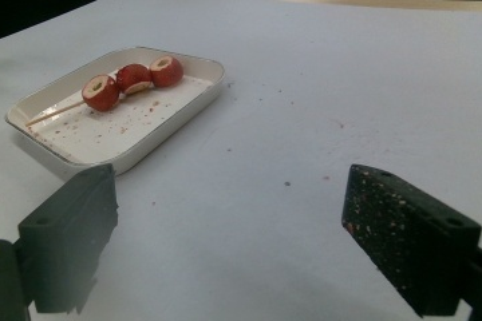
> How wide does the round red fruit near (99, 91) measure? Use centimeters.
About 2.9 centimeters, judging by the image.
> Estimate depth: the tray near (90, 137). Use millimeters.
Around 225 millimeters.
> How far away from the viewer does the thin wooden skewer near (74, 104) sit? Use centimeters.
Approximately 26.5 centimeters.
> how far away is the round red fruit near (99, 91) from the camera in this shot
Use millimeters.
233 millimeters or so.
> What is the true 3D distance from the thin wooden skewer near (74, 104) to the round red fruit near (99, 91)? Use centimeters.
It comes to 4.7 centimeters.
